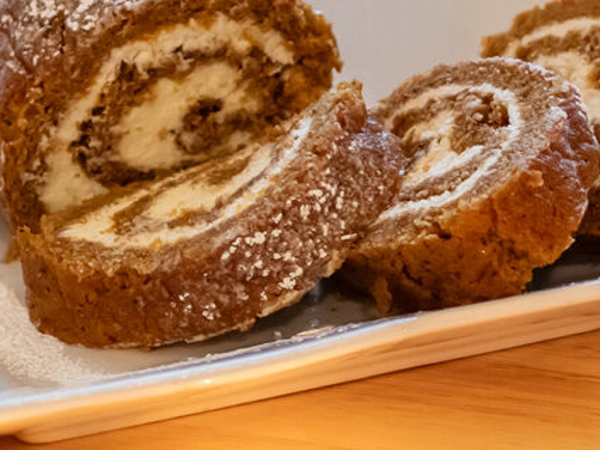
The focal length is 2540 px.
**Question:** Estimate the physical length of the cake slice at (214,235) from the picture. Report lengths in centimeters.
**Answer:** 8.5

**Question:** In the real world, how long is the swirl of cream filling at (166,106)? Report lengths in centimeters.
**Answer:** 6.5

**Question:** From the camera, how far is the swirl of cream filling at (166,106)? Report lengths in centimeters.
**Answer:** 58.2

